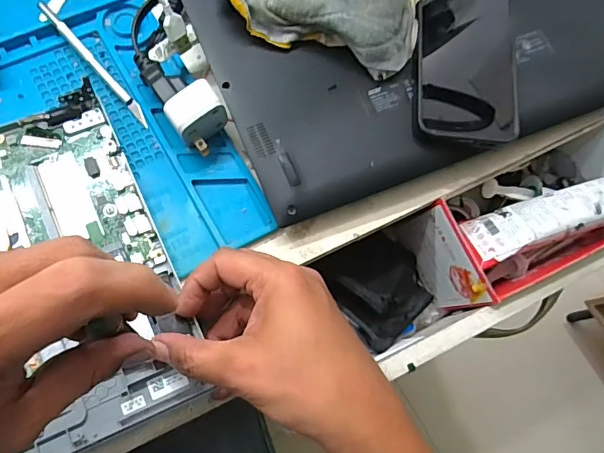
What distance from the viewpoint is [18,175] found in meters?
0.31

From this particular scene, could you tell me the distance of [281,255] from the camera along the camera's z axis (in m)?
0.35

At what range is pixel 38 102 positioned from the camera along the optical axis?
34.9cm

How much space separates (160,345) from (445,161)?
258 millimetres

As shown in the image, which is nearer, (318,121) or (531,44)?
(318,121)

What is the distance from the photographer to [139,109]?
36.1 cm

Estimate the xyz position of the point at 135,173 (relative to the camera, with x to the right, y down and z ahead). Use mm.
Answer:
(-129, -41, 343)

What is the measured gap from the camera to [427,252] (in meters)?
0.44

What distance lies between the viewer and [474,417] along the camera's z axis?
1.19 metres

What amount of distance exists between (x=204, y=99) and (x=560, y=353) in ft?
3.82

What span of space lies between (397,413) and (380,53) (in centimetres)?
25.9

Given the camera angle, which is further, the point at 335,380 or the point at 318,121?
the point at 318,121

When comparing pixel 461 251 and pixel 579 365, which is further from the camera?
pixel 579 365

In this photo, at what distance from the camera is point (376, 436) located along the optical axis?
0.24 m

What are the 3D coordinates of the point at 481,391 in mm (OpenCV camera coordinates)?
(433, 410, 1198)

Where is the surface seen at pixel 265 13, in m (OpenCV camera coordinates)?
(-0.030, -0.159, 0.358)

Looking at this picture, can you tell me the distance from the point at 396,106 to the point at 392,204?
7.5cm

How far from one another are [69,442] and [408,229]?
0.35 m

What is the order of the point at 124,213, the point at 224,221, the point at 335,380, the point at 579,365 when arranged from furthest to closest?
1. the point at 579,365
2. the point at 224,221
3. the point at 124,213
4. the point at 335,380

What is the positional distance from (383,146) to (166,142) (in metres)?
0.17

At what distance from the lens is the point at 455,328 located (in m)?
0.38

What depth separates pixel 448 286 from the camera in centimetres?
42.5

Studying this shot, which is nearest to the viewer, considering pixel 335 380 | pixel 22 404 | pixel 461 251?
pixel 22 404
